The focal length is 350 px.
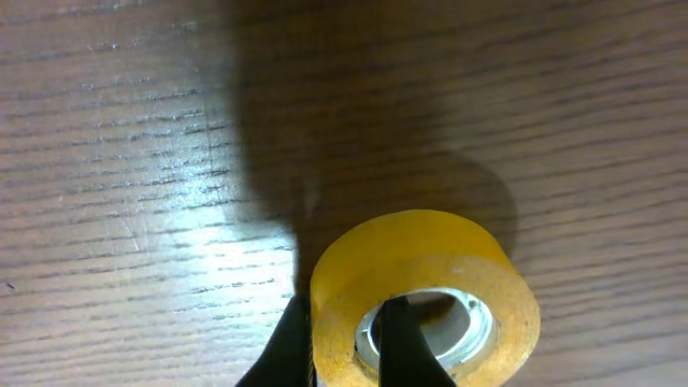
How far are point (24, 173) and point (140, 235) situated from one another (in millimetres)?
28

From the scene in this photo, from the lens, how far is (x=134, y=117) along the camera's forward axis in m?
0.074

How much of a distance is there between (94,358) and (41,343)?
0.015 metres

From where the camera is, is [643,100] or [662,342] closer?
[643,100]

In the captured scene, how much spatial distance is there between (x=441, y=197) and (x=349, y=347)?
0.043m

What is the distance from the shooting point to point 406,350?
60 mm

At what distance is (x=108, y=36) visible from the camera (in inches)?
2.61

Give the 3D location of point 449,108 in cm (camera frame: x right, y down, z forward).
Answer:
(2.4, -1.8, 7.6)

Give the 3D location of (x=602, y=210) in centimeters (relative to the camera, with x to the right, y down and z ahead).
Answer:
(6.8, 0.5, 9.0)

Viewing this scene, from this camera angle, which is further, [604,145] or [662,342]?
[662,342]

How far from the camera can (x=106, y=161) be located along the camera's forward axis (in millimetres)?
79

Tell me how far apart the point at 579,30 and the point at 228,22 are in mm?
69

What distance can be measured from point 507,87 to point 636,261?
0.230 ft

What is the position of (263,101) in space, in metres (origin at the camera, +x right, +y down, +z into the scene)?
(-0.016, -0.019, 0.073)

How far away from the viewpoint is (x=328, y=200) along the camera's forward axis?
0.280ft

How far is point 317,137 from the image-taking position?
3.06 inches

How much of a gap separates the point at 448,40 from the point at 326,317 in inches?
2.57

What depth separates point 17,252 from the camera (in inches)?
3.50

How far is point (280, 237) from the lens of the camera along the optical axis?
90mm

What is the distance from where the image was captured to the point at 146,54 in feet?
0.223

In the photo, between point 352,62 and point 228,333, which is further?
point 228,333
